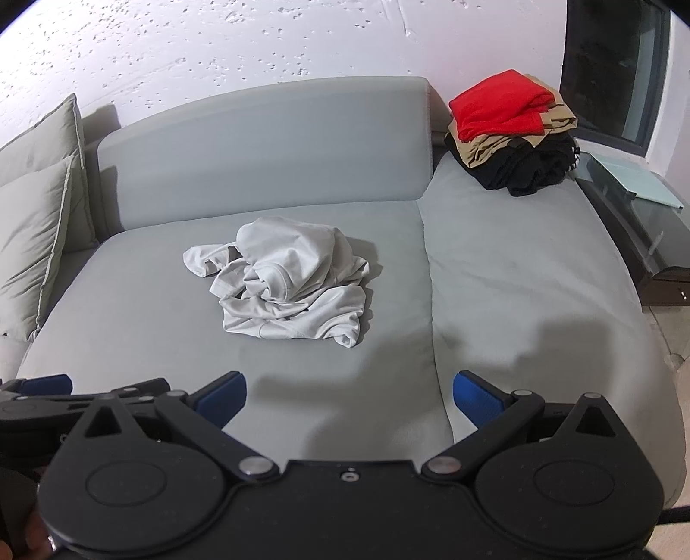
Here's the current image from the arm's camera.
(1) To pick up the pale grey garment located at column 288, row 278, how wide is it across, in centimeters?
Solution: 16.6 cm
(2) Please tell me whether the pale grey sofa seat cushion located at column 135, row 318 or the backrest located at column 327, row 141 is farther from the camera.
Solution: the backrest
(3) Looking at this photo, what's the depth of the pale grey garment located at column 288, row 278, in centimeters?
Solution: 39.3 cm
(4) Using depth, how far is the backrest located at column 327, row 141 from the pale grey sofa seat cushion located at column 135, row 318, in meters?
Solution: 0.506 m
